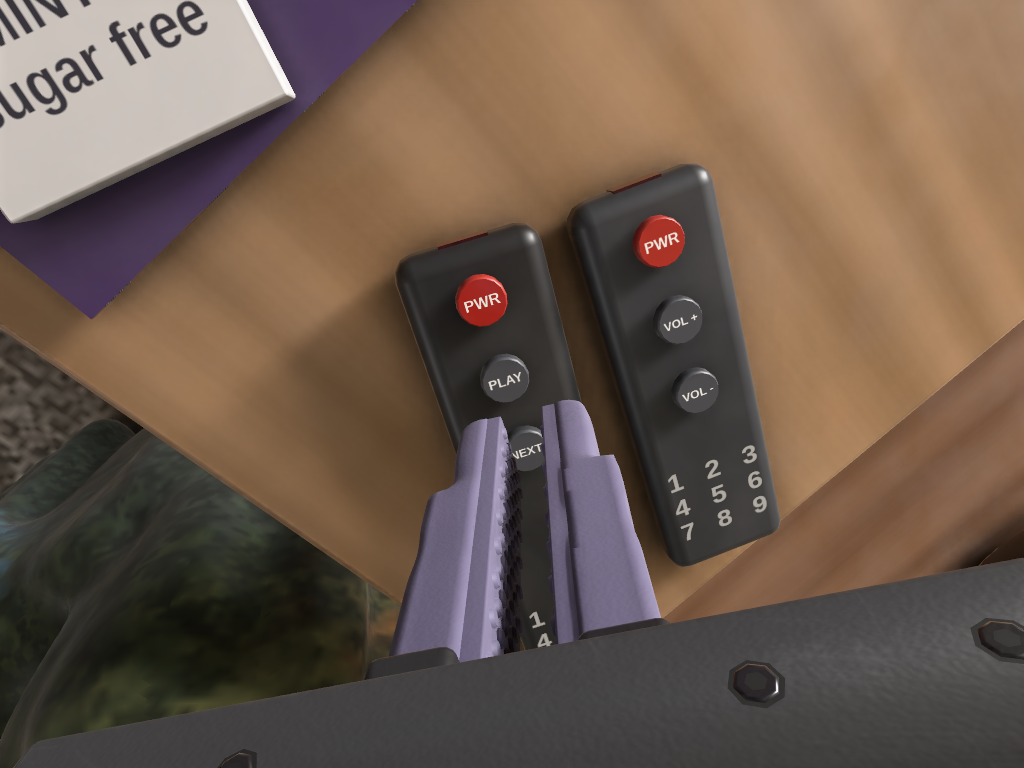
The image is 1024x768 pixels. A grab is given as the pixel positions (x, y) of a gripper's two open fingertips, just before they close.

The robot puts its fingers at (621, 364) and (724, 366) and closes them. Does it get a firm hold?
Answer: No

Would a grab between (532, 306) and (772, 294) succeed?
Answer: Yes

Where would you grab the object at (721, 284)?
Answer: [[588, 413], [764, 345]]

